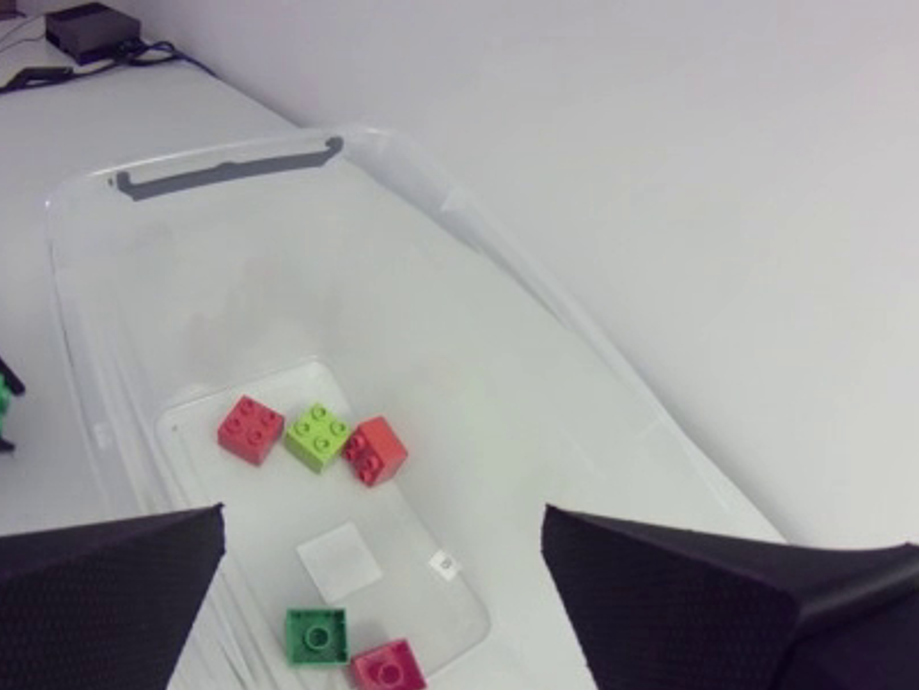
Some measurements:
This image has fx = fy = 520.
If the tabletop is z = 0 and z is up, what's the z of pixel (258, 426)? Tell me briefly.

Its height is 0.9 inches.

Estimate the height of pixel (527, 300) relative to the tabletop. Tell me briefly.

It's 6.6 inches up.

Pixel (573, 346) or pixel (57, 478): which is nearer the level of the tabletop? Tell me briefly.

Pixel (57, 478) is lower.

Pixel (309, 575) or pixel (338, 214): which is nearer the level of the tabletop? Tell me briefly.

Pixel (309, 575) is lower.

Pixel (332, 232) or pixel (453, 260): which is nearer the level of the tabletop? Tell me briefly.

Pixel (332, 232) is lower.

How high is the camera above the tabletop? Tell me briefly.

It's 12.0 inches up.

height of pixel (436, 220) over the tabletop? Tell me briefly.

It's 6.3 inches up.

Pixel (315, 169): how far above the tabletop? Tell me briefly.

It's 6.2 inches up.

